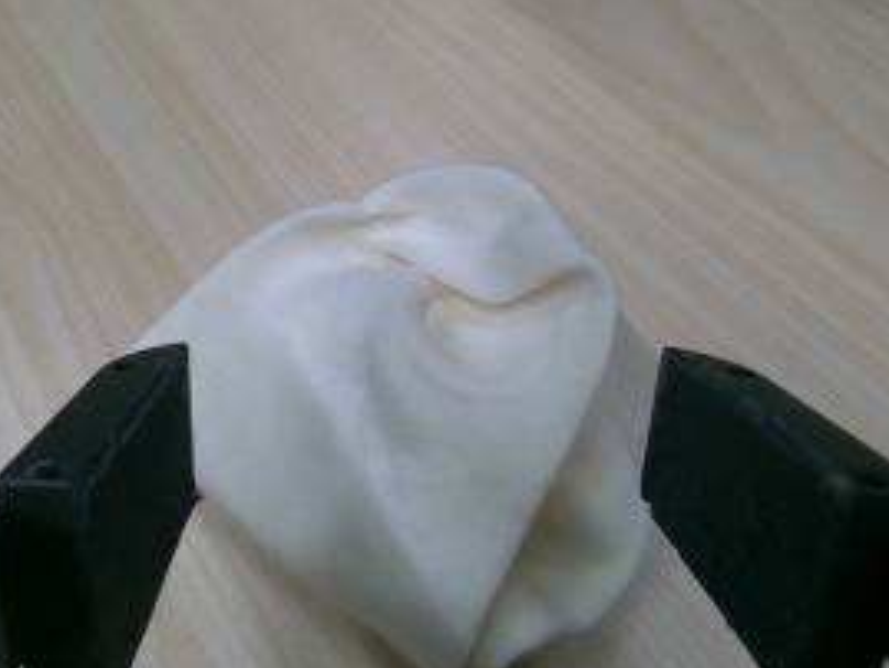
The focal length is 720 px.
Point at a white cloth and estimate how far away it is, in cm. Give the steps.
Location: (394, 329)
Endpoints: (317, 206), (536, 643)
Apparent span = √((536 − 317)² + (643 − 206)²) = 489 px
Real span ≈ 9.3 cm
Distance = focal length × real span / apparent span = 720 × 9.3 / 489 = 13.7 cm
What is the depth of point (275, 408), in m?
0.134
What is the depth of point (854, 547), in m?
0.064
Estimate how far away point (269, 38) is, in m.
0.197
